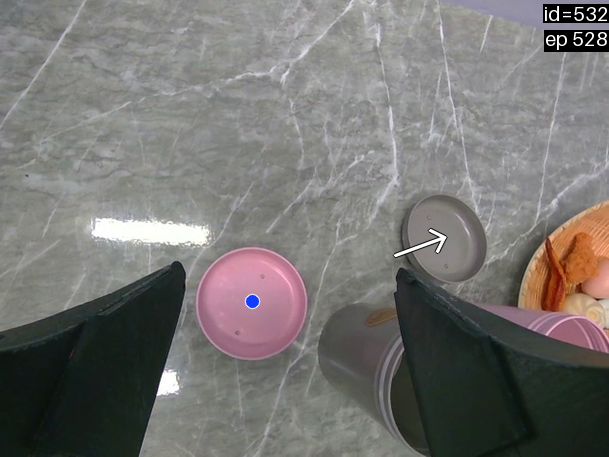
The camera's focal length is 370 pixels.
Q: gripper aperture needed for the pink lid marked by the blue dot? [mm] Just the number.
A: 113
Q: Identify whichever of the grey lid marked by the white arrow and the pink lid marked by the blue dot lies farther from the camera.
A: grey lid
